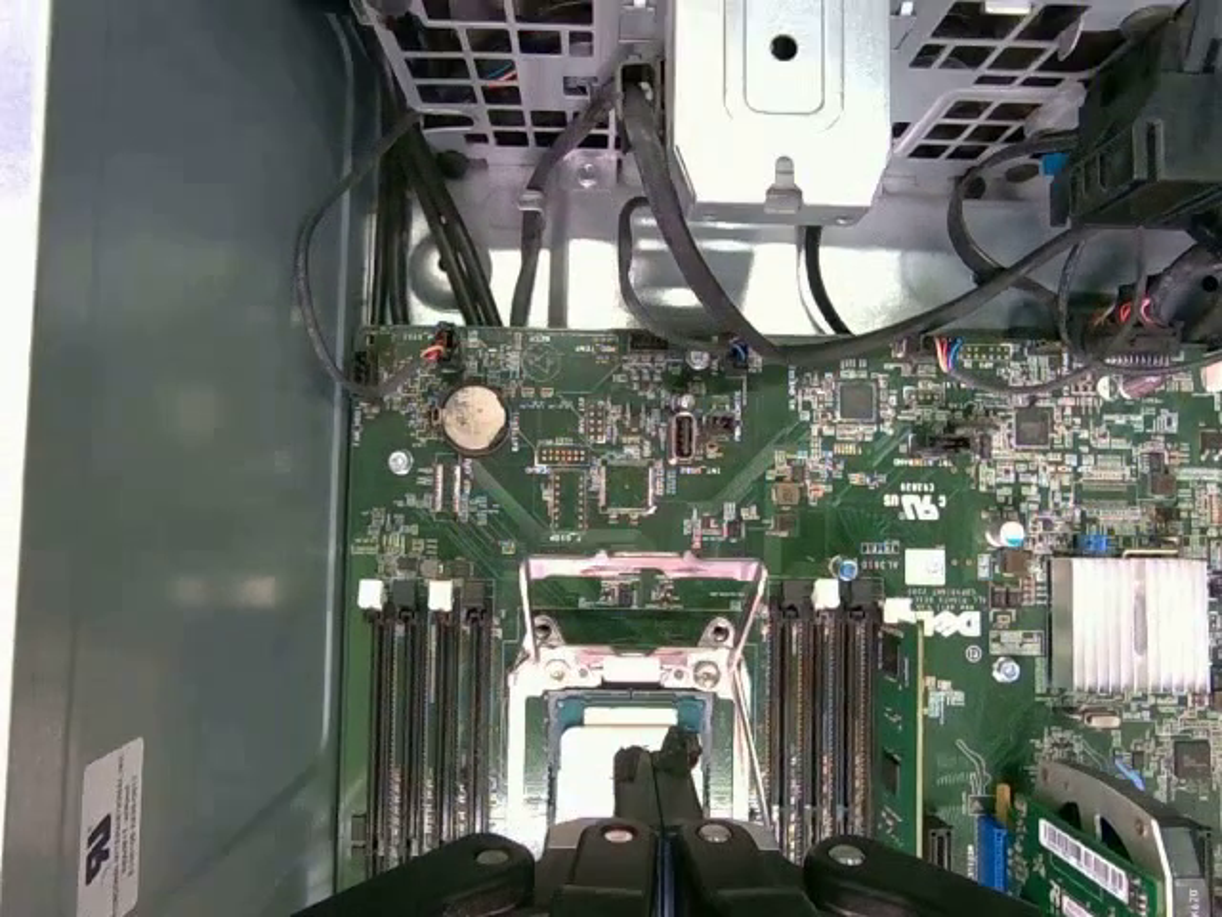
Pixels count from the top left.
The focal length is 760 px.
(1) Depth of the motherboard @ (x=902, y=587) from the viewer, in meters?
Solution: 0.245
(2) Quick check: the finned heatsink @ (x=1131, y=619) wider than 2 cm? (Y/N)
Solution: Y
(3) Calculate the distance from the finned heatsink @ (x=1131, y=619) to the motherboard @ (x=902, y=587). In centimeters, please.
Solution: 7.1
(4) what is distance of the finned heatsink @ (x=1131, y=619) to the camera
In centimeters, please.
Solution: 23.7
